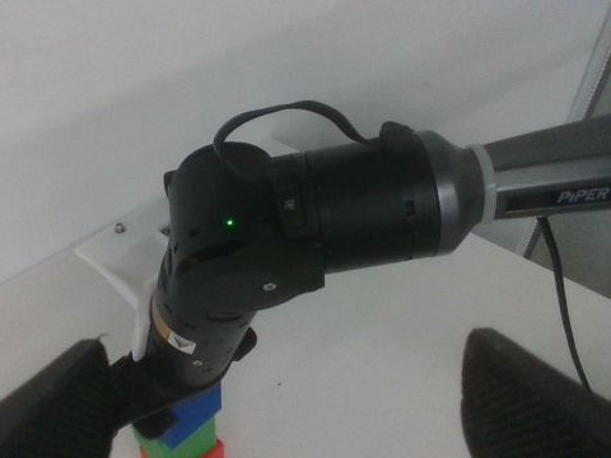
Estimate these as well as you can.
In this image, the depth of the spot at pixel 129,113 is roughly 28 inches.
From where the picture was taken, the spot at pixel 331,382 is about 23 inches away.
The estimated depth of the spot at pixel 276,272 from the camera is 9 inches.
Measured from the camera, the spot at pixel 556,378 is 4 inches away.
